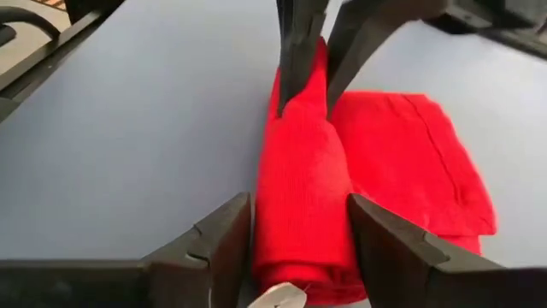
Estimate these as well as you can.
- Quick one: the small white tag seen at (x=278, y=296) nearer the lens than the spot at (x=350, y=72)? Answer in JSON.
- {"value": true}
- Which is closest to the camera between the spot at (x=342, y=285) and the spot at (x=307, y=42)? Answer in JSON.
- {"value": "spot at (x=342, y=285)"}
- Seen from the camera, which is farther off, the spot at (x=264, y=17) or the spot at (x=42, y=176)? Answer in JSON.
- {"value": "spot at (x=264, y=17)"}
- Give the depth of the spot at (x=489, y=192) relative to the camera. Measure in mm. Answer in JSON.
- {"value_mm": 183}
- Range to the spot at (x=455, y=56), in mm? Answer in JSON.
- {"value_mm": 328}
